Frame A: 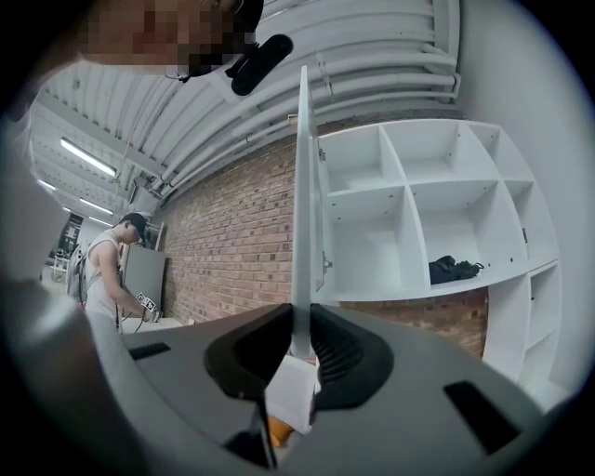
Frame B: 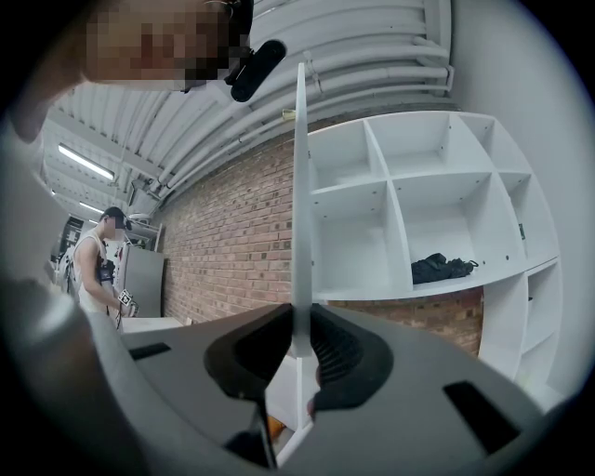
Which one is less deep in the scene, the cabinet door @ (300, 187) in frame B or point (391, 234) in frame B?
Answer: cabinet door @ (300, 187) in frame B
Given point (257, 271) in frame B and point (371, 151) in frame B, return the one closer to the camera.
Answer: point (371, 151) in frame B
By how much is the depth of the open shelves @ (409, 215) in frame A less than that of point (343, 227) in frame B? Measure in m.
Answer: 0.250
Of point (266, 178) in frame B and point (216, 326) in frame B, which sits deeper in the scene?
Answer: point (266, 178) in frame B
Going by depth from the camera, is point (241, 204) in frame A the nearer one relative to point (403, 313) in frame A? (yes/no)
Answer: no
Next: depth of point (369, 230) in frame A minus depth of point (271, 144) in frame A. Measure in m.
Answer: -0.624
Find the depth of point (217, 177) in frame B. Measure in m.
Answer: 1.397
